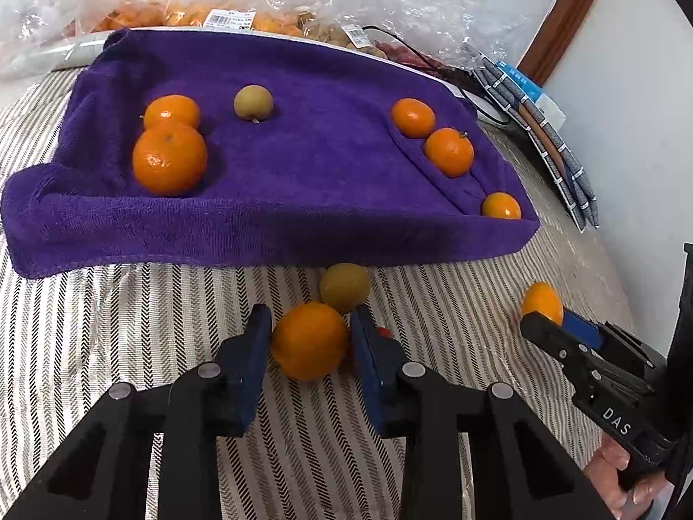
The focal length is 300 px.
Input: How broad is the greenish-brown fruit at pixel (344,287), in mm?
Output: 24 mm.
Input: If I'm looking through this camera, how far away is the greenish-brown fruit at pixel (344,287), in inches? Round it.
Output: 5 in.
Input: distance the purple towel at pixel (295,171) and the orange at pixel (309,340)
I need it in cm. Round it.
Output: 11 cm.
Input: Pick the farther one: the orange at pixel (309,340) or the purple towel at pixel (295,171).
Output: The purple towel.
